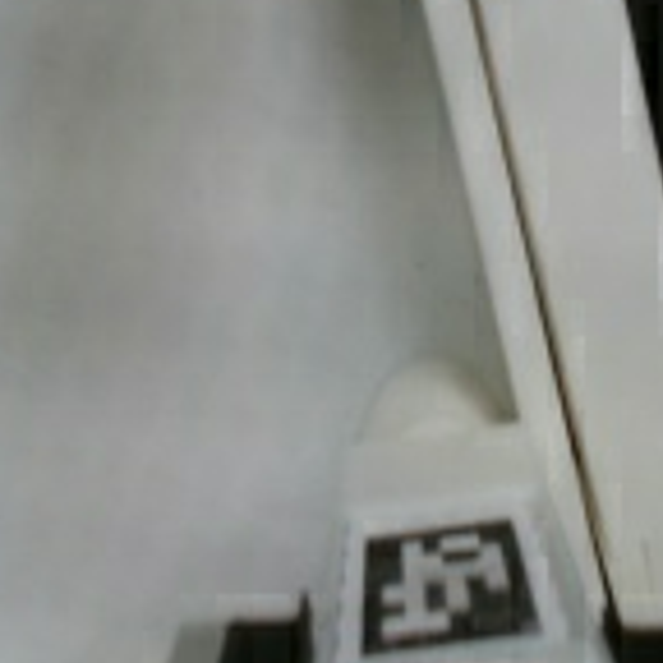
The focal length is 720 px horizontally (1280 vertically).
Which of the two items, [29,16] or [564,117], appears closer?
[564,117]

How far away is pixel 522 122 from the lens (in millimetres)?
112

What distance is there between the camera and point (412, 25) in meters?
0.137

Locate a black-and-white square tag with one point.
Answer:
(448, 582)

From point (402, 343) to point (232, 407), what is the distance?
0.036m

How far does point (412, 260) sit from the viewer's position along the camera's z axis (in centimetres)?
14.2

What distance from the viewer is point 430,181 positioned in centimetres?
14.0

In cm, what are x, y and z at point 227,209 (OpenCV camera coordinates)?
(-2.0, -1.4, 14.6)

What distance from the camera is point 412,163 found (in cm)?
14.0

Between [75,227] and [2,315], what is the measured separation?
0.019 m

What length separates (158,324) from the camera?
5.94 inches

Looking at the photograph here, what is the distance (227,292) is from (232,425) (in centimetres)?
1.6

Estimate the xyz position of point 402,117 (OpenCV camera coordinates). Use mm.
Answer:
(14, -23, 139)

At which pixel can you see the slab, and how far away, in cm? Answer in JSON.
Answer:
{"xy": [117, 246], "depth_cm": 15.0}

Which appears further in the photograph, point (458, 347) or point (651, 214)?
point (458, 347)

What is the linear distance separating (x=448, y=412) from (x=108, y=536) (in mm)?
74

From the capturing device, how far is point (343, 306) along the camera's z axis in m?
0.145

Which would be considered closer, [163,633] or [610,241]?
[610,241]

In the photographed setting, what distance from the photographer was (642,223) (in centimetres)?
11.1
